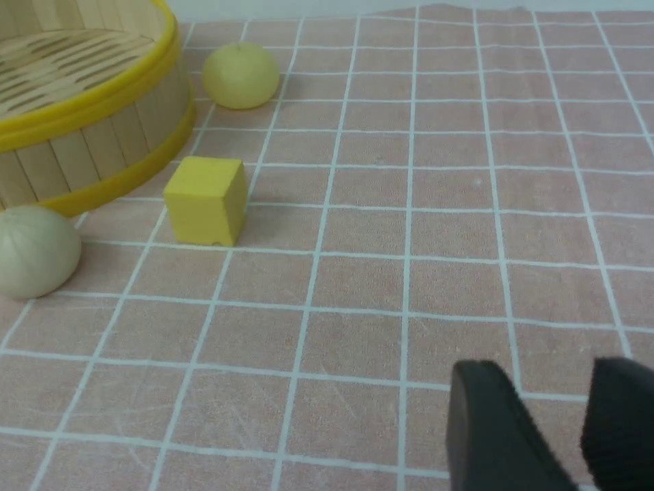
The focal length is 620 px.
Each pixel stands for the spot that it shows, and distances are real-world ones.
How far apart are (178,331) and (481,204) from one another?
18.3cm

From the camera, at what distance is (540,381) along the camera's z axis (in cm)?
26.8

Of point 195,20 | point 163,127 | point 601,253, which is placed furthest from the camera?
point 195,20

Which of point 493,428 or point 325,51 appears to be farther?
point 325,51

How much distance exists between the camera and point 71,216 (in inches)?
14.46

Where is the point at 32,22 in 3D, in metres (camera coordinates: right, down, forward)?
(-0.231, -0.175, 0.481)

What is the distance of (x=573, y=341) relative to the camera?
28.2 centimetres

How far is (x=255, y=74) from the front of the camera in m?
0.432

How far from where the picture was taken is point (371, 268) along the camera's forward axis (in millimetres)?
325

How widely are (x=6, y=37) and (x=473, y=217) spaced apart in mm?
385

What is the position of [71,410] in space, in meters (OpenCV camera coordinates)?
(-0.114, 0.074, 0.270)

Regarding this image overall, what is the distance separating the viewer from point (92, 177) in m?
0.362

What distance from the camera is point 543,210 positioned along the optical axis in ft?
1.147

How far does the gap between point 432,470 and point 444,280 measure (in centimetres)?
10.3

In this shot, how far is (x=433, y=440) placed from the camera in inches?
9.85

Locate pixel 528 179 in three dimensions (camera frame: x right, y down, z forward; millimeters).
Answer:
(119, -39, 372)

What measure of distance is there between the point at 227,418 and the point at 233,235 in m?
0.112

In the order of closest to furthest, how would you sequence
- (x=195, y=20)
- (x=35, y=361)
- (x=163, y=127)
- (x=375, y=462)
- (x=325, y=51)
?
(x=375, y=462)
(x=35, y=361)
(x=163, y=127)
(x=325, y=51)
(x=195, y=20)

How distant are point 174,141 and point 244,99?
0.063 m

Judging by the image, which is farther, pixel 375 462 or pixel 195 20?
pixel 195 20

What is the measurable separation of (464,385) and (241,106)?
377 millimetres

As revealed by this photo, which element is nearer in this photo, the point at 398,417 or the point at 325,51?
the point at 398,417

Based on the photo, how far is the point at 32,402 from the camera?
27.4 cm
